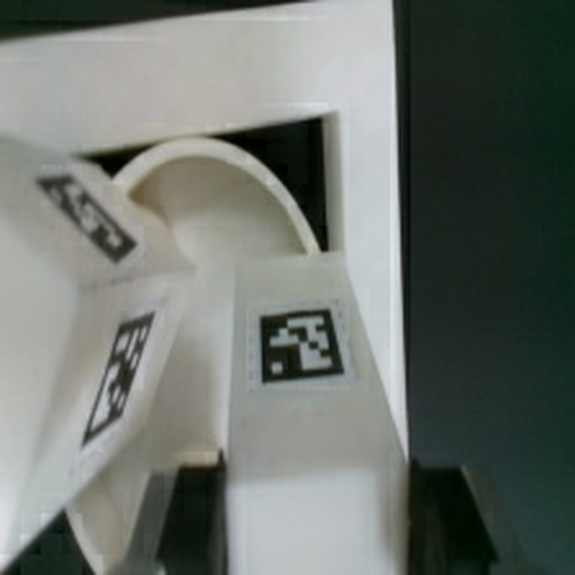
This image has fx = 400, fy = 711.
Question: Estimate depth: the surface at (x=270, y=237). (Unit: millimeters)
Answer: Looks like 155 mm.

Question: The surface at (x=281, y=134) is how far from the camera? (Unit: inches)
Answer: Maybe 6.4 in.

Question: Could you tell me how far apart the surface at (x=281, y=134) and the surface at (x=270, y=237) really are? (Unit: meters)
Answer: About 0.025 m apart.

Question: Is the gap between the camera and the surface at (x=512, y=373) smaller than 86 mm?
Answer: nope

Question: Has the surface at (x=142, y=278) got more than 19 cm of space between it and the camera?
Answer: nope

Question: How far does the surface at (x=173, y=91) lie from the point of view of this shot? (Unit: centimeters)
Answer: I'd estimate 12.9 cm.

